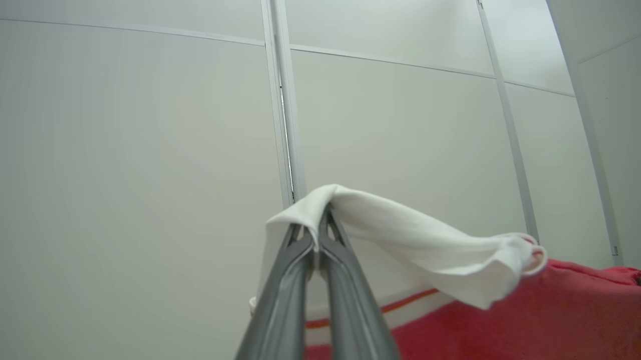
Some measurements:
Pixel [77, 128] nearer to the lens than pixel [500, 167]? (Y/N) Y
Tell me the distance from the viewpoint to pixel [215, 148]. Roughly is fine. about 64 centimeters
Distance of pixel [117, 241] from the lens? Roughly is fine. about 52 centimeters
In this image, is pixel [55, 53] over 89 centimeters away from the camera? (Y/N) N
How far away does pixel [118, 66] sit from the point where this was shot? Roughly is fine. about 58 centimeters
Give the depth of pixel [139, 299] relative to the camera. Roughly is fine. about 52 centimeters
